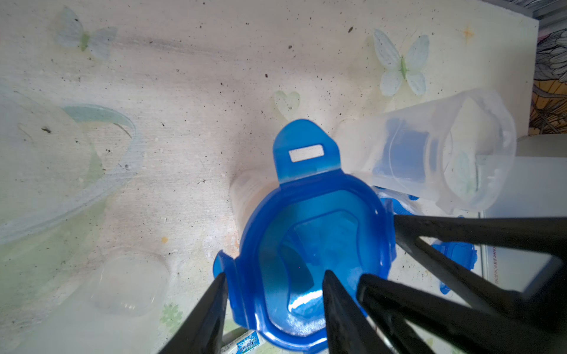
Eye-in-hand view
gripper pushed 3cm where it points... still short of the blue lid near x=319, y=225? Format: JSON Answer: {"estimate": false}
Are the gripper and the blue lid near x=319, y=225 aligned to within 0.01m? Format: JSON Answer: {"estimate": false}
